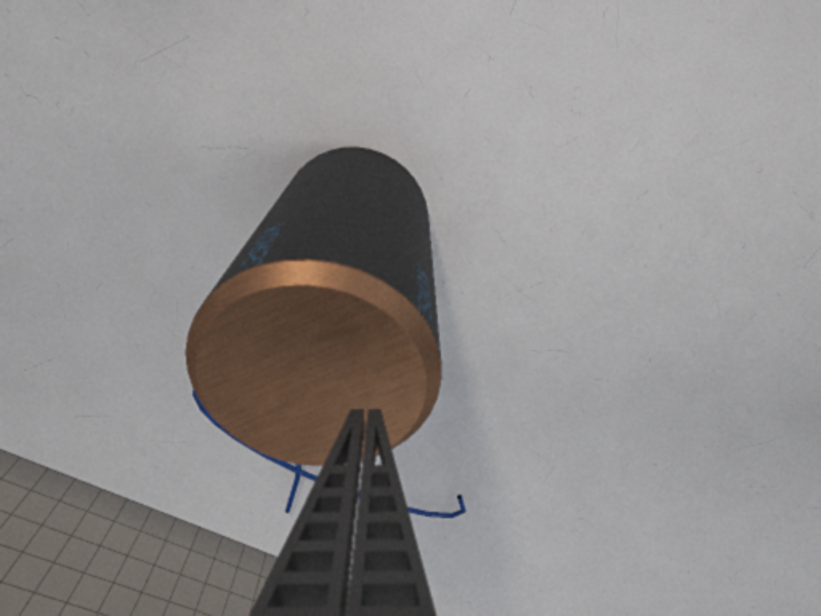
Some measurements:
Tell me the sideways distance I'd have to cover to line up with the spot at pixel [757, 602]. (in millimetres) Right: 282 mm
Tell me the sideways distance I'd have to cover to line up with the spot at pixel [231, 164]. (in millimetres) Left: 68 mm
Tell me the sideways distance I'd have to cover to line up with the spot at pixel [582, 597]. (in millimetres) Right: 144 mm
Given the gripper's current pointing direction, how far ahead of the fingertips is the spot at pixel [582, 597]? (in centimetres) 13.8 cm
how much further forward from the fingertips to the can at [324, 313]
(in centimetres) 1.3 cm
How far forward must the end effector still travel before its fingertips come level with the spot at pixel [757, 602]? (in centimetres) 13.7 cm
